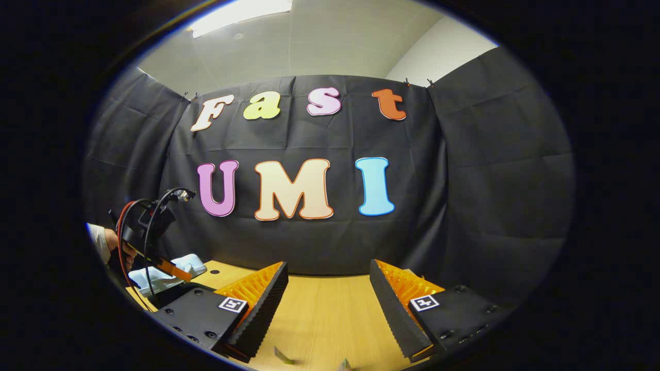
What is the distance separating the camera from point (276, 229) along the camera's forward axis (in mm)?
698

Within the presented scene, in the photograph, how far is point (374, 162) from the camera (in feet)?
2.502

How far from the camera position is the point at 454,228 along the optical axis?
2.212 ft

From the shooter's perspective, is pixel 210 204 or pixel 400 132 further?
pixel 400 132

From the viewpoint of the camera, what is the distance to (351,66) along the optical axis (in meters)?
1.612

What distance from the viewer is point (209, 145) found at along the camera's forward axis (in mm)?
728

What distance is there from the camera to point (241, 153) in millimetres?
732

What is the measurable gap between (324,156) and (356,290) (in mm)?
689

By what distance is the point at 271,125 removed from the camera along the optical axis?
0.769m

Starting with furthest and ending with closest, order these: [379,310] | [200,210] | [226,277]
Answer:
[200,210] > [226,277] > [379,310]

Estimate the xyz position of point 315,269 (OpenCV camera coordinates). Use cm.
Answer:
(-6.6, 42.3, 68.9)

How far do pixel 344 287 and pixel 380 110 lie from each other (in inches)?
40.87

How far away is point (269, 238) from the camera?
69.1cm

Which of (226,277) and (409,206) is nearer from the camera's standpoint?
(226,277)

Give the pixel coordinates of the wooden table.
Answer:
[319,319]

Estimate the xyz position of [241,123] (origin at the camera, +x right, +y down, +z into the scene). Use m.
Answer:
(-0.498, -0.424, 0.763)

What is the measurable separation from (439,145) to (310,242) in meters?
0.928

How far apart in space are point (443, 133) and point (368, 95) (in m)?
0.525
